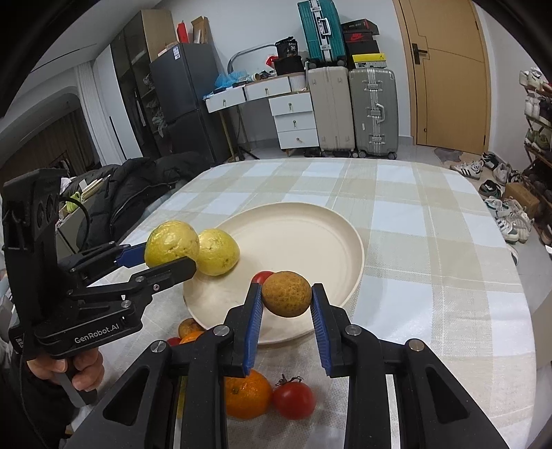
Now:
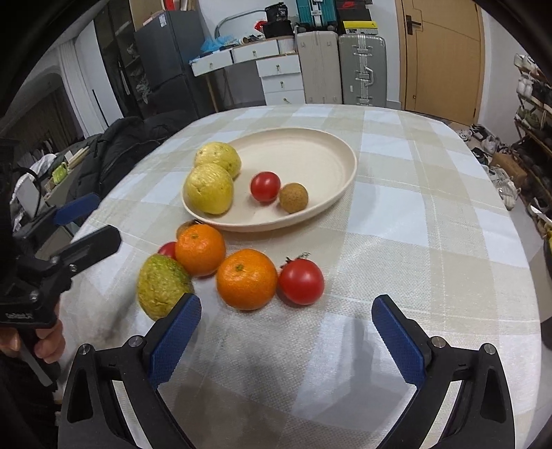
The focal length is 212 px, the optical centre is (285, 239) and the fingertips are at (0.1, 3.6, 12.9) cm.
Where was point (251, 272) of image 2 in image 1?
[245, 395]
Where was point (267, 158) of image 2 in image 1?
[270, 241]
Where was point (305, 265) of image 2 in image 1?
[298, 389]
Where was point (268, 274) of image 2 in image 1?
[262, 394]
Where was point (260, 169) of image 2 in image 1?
[260, 260]
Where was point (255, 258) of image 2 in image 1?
[250, 381]
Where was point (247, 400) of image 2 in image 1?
out of view
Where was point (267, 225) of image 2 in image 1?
[263, 342]
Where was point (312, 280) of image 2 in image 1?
[304, 402]
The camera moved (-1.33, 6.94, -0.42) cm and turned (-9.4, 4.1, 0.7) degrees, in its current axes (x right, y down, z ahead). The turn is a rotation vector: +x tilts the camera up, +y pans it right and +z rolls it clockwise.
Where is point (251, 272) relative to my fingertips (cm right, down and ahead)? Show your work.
Same point in image 1: (245, 395)
Lens distortion: too large to triangulate
Depth by eye ≈ 13.7 cm
Right of the camera = (x - centre x) * depth / focal length = (251 - 285) * 13.7 / 212 = -2.2 cm
Down from the camera = (y - centre y) * depth / focal length = (272 - 239) * 13.7 / 212 = 2.1 cm
Offset = (right, down, depth) - fingertips = (-2.2, 2.1, 13.7) - (0.1, 3.6, 12.9) = (-2.3, -1.5, 0.8) cm
Would the fingertips close on that exact spot? maybe
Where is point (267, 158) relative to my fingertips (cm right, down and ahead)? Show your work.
Same point in image 1: (270, 241)
Lens distortion: too large to triangulate
Depth by eye ≈ 28.4 cm
Right of the camera ≈ -2.5 cm
Down from the camera ≈ -11.5 cm
Offset = (right, down, depth) - fingertips = (-2.5, -11.5, 28.4) - (0.1, 3.6, 12.9) = (-2.6, -15.1, 15.5) cm
Would the fingertips close on that exact spot? no
